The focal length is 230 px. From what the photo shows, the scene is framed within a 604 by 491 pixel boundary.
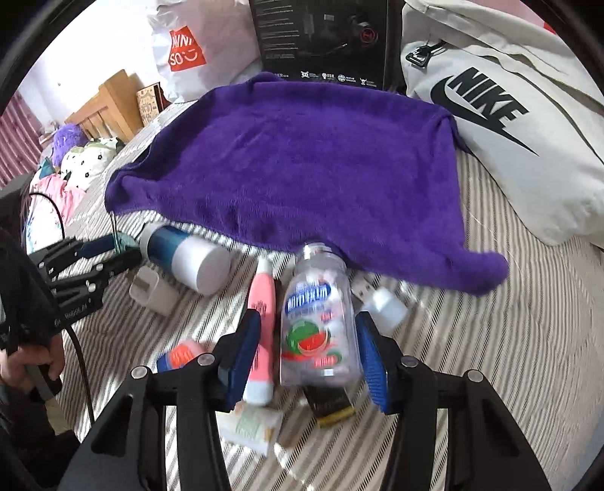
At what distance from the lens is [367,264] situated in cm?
14.1

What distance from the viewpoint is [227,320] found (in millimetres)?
148

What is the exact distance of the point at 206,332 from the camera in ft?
0.476

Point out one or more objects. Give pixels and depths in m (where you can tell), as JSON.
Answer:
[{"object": "clear gum bottle", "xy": [319, 321]}, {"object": "Nike bag", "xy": [520, 124]}, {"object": "white charger plug", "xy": [149, 288], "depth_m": 0.136}, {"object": "pink marker", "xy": [265, 328]}]

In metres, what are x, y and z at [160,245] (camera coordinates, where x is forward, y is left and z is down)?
(0.144, 0.106, -0.008)

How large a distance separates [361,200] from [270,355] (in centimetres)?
13.0

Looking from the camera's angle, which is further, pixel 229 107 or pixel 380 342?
pixel 229 107

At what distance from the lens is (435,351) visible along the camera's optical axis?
0.124 meters

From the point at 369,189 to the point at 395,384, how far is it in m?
0.155

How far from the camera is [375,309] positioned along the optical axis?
0.440 feet

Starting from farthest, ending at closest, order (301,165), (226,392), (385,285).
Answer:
(301,165) > (385,285) > (226,392)

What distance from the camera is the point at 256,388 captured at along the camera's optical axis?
0.352ft

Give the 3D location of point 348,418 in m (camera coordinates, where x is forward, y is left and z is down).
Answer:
(0.112, -0.025, 0.096)

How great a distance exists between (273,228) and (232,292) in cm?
5.5

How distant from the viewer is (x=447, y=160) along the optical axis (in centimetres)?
15.5

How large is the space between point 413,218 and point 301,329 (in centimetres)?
12.2

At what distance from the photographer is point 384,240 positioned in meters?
0.122

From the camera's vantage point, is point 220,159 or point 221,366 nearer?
point 221,366
